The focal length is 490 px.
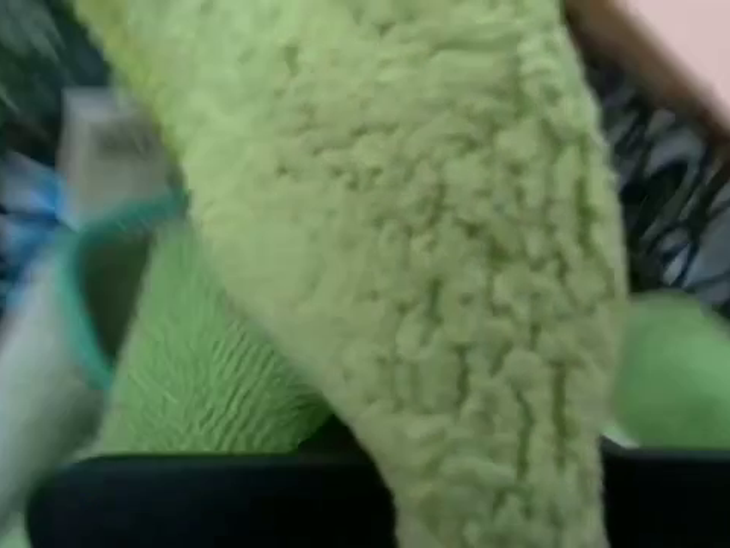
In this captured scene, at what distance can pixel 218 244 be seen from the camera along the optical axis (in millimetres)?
62

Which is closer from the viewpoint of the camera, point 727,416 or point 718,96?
point 727,416

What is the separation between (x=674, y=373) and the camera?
0.165 metres

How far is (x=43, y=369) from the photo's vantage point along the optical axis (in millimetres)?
105

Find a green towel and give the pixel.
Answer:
(478, 458)

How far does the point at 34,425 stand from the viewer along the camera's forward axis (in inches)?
4.16

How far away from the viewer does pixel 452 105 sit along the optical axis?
0.053m

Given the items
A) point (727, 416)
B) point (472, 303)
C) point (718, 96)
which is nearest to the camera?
point (472, 303)

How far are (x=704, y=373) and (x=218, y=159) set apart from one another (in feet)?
0.560

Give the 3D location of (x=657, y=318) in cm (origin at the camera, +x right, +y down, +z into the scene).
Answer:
(11.0, 1.7, 18.3)

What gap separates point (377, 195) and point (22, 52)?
166mm

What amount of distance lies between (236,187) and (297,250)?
0.037 feet

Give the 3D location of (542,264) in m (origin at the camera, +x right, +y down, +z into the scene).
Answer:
(0.019, -0.001, 0.053)

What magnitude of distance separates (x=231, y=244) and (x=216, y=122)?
0.61 inches

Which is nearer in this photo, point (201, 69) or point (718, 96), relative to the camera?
point (201, 69)

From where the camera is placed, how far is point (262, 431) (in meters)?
0.063

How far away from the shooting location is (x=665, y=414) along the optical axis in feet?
0.537

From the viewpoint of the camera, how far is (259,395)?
62 mm
